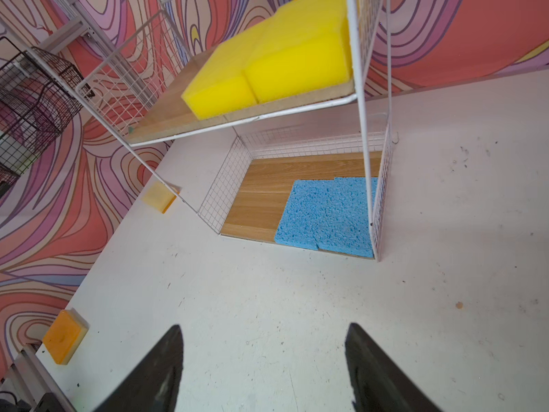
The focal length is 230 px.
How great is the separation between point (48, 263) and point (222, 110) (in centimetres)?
71.6

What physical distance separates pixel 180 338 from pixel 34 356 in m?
0.740

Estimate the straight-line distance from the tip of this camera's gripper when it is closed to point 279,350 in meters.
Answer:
0.265

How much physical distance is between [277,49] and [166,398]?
0.178 m

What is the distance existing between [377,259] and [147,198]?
623 millimetres

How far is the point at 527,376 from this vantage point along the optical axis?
23.2 cm

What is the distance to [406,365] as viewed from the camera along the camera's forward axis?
266 millimetres

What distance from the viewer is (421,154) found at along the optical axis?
401mm

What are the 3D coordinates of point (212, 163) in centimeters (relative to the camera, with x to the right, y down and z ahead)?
(-17.9, -11.3, 64.5)

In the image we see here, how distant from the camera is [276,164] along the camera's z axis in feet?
1.671

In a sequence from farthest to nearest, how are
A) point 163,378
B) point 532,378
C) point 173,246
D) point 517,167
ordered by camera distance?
point 173,246
point 517,167
point 532,378
point 163,378

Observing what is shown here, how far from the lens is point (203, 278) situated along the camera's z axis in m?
0.439

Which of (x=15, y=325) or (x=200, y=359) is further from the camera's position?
(x=15, y=325)

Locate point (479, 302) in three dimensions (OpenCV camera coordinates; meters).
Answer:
(0.227, 0.100, 0.272)

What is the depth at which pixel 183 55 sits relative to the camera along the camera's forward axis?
0.634 metres

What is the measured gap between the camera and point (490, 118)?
389mm

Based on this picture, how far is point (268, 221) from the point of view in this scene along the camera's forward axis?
17.08 inches

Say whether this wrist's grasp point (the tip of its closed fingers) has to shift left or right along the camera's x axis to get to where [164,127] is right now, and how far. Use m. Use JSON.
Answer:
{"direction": "left", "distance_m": 0.120}

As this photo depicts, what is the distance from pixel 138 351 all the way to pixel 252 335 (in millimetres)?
232

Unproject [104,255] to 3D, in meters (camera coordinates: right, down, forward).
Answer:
(-0.478, 0.130, 0.618)

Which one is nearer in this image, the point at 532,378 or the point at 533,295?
the point at 532,378

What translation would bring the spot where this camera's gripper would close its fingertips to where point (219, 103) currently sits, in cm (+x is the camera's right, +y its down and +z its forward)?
(-4.1, -13.3, 10.1)

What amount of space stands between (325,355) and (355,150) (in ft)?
1.090

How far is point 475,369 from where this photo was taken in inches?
9.67

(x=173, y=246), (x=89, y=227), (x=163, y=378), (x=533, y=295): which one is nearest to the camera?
(x=163, y=378)

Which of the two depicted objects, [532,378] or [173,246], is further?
[173,246]

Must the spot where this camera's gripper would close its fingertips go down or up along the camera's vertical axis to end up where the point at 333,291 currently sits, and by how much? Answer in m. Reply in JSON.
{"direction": "down", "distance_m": 0.064}
